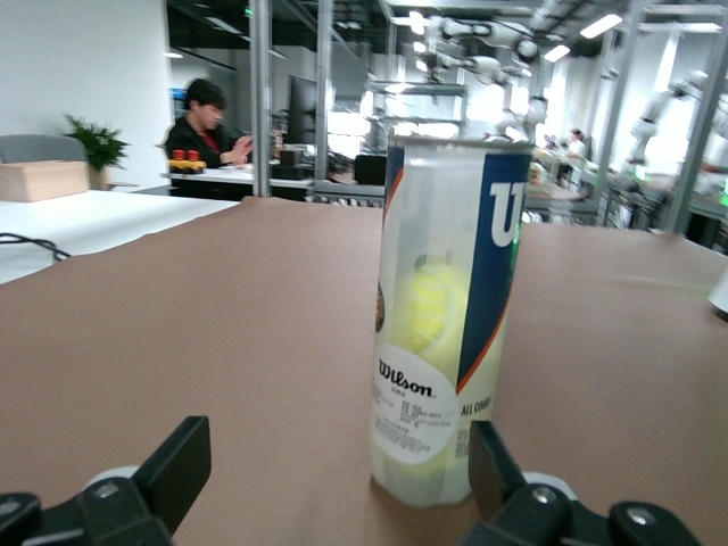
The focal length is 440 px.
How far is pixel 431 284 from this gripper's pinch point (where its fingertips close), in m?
0.087

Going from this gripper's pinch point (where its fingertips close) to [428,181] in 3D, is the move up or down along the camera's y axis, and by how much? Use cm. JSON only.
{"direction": "up", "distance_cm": 10.6}

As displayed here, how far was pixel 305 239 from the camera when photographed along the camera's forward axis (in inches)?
35.45

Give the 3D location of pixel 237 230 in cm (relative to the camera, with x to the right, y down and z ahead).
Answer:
(-27.7, -10.1, 93.7)

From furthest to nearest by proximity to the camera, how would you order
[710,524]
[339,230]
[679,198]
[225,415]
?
[679,198], [339,230], [225,415], [710,524]

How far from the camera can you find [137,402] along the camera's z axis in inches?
13.66

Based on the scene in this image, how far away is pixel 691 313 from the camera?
23.59 inches

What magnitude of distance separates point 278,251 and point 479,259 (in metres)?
0.625

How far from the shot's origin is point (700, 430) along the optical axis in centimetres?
34.9

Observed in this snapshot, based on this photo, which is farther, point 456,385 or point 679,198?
point 679,198

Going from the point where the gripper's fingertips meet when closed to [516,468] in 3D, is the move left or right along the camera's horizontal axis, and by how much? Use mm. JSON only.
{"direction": "right", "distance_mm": 51}

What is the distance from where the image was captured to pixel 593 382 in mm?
413

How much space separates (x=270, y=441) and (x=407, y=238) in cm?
18.9

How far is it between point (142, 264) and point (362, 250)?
0.373 m

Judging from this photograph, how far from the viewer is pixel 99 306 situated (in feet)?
1.711

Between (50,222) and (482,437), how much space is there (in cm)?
111.7

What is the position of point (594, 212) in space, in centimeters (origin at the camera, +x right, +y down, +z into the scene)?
(92.8, -26.9, 179.4)

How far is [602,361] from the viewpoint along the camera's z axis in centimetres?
45.5

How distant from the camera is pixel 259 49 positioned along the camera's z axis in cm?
119.4

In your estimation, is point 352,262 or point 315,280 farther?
point 352,262

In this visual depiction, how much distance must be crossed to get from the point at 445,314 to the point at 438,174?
6.7cm

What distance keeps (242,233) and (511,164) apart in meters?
0.788

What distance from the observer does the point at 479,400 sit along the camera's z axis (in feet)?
0.775

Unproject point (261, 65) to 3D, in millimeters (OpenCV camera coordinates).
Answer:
(-294, -586, 1208)

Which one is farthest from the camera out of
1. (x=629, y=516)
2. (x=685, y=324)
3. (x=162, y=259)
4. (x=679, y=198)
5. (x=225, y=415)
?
(x=679, y=198)

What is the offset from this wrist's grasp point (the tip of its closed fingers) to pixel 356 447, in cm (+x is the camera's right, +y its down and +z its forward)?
(0.3, 5.8, 14.7)

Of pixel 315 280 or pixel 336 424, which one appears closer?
pixel 336 424
